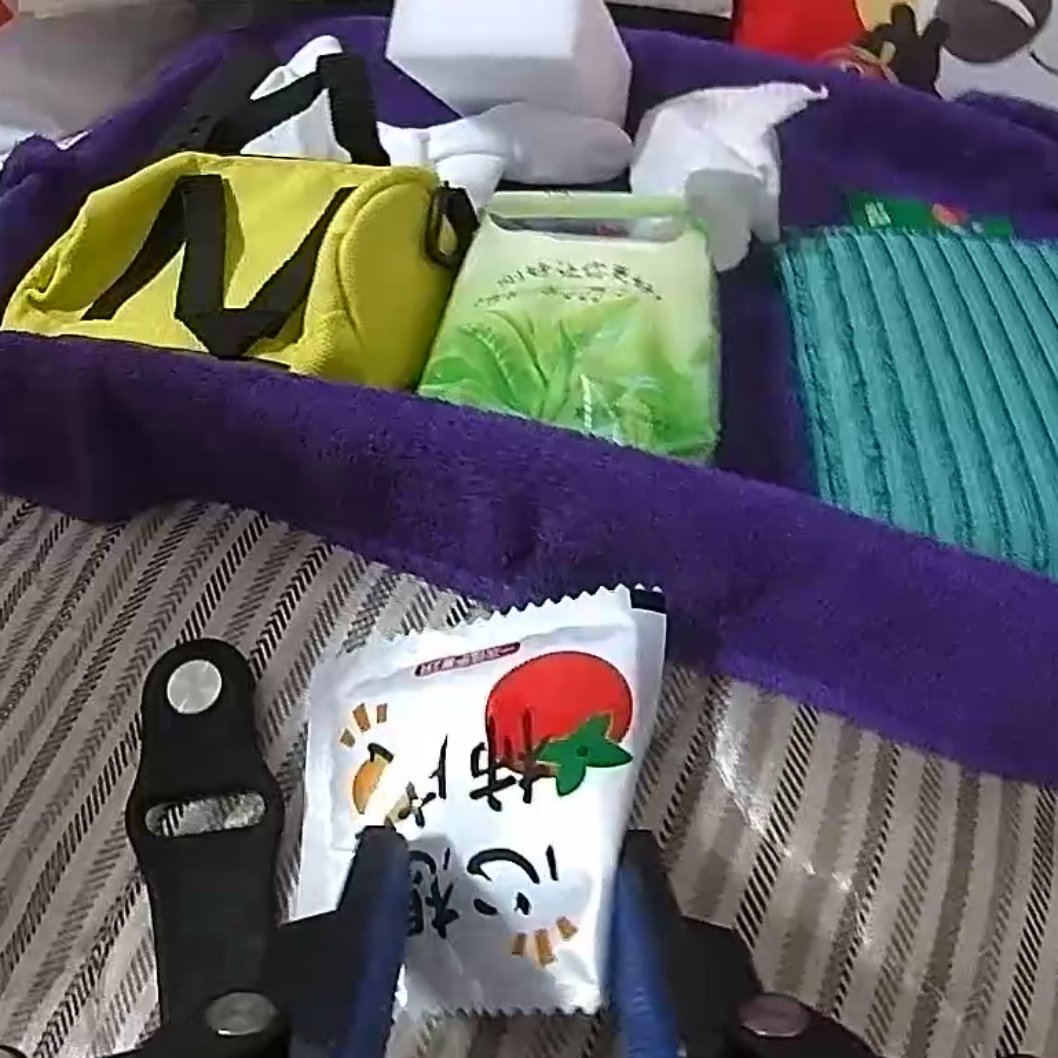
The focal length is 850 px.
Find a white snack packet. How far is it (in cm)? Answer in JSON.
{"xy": [493, 736], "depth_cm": 12.4}
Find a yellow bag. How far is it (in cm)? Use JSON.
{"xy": [271, 257], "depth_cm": 16.9}
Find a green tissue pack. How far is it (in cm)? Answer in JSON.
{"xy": [585, 301], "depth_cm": 15.1}
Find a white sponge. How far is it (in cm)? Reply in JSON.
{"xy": [486, 35], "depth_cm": 17.2}
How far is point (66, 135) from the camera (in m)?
0.30
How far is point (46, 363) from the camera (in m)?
0.15
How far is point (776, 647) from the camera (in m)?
0.13
